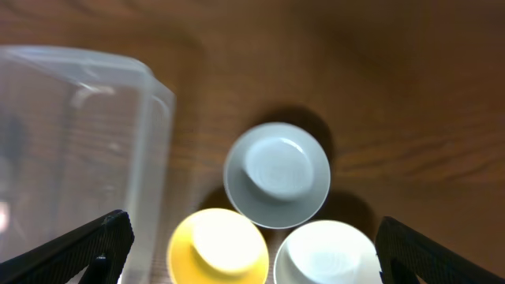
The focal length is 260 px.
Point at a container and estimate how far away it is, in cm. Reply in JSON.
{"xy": [87, 103], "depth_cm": 37.1}
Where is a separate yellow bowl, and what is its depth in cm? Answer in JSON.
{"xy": [218, 252], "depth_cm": 34.0}
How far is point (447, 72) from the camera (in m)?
0.323
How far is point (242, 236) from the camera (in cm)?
33.5
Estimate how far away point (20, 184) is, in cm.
37.7
